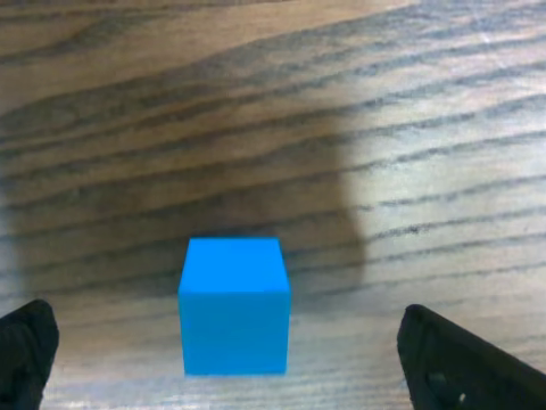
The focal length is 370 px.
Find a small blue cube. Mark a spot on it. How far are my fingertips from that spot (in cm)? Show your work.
Where the fingertips would meet: pixel (229, 319), depth ≈ 9.8 cm
Small blue cube: pixel (234, 302), depth ≈ 8.4 cm
Ahead = object depth - fingertip depth = 8.4 - 9.8 = -1.4 cm
Right of the fingertips ≈ 0.1 cm
Down from the fingertips ≈ -0.8 cm
Straight-line distance = √(ahead² + right² + down²) = √((-1.4)² + 0.1² + (-0.8)²) = 1.6 cm
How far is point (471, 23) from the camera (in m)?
0.088
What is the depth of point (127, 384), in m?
0.128
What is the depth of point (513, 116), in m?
0.095
